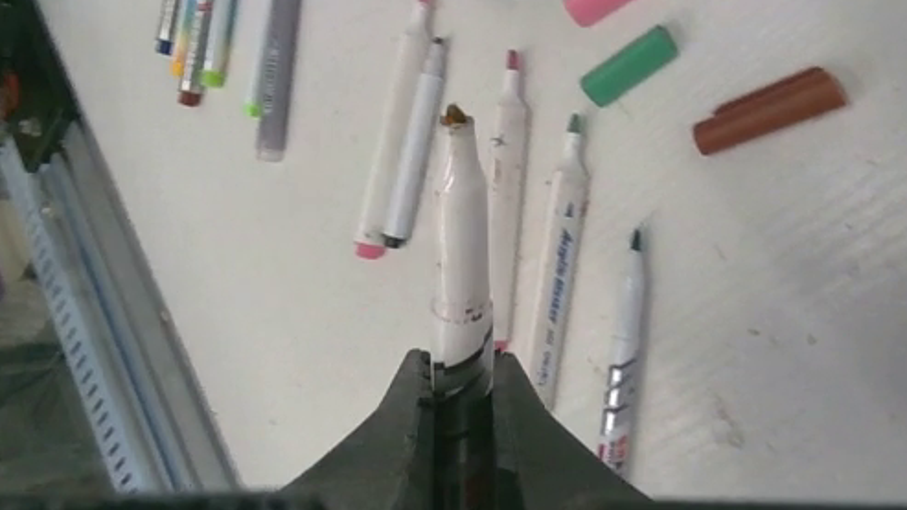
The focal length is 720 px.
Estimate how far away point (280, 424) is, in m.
0.351
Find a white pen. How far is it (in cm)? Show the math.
Position in the image: (424, 113)
Opposite edges: (393, 246), (441, 38)
Apparent span = √((441 − 393)² + (246 − 38)²) = 213 px
Actual span ≈ 8.5 cm
Depth = focal length × actual span ÷ apparent span = 720 × 8.5 ÷ 213 = 28.7 cm
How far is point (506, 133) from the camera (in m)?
0.259
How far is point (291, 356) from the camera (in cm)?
34.4
